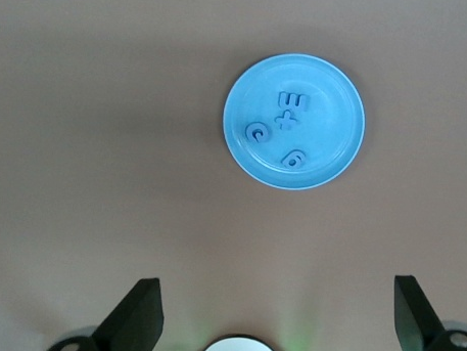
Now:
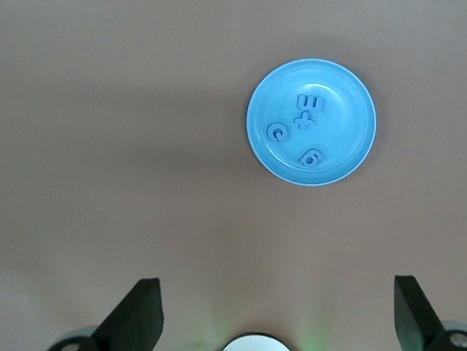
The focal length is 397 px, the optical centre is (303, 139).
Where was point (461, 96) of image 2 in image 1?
[456, 94]
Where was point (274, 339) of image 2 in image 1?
[256, 340]
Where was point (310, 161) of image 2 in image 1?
[293, 163]
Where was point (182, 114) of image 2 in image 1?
[151, 112]
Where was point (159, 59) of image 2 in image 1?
[123, 52]
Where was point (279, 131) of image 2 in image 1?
[259, 131]
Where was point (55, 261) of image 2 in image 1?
[19, 268]
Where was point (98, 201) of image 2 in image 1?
[63, 205]
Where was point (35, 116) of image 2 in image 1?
out of view
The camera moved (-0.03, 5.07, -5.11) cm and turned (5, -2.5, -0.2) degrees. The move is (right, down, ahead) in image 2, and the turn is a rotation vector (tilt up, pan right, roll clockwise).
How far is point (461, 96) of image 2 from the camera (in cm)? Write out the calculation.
In image 1: (456, 94)
Lens distortion: small
Corrected for the turn = (456, 94) rotated by (-5, 2.5, 0.2) degrees = (475, 129)
Parallax in y = 129 − 96 = 33 px
Pixels from centre = 129 − 139 = -10 px
Depth = (focal length × move down − pixels from centre × move ahead) ÷ parallax = (397 × 5.07 − (-10) × (-5.11)) ÷ 33 = (2012.79 − 51.1) ÷ 33 = 1961.69 ÷ 33 = 59.4 cm
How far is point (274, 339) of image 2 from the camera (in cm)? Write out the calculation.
In image 1: (256, 340)
Lens distortion: small
Corrected for the turn = (256, 340) rotated by (-5, 2.5, 0.2) degrees = (271, 384)
Parallax in y = 384 − 339 = 45 px
Pixels from centre = 384 − 139 = 245 px
Depth = (focal length × move down − pixels from centre × move ahead) ÷ parallax = (397 × 5.07 − 245 × (-5.11)) ÷ 45 = (2012.79 − (-1251.95)) ÷ 45 = 3264.74 ÷ 45 = 72.5 cm
